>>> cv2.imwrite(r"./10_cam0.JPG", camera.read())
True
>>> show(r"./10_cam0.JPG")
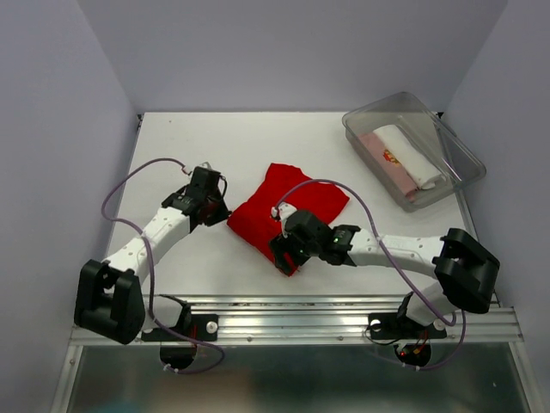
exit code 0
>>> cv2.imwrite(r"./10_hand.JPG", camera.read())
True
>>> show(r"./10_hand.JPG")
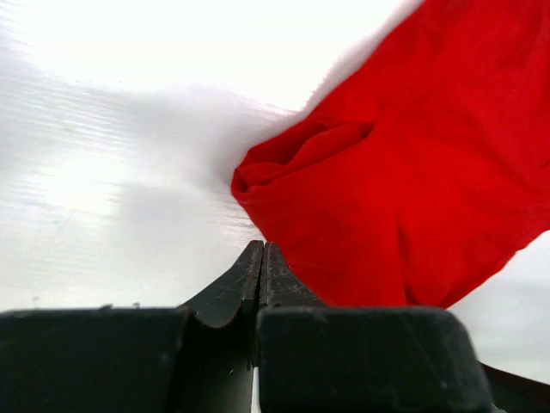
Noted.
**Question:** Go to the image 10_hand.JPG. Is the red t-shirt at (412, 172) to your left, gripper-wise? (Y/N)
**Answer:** N

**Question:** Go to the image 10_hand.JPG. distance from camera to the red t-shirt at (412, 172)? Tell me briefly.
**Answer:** 9.6 inches or so.

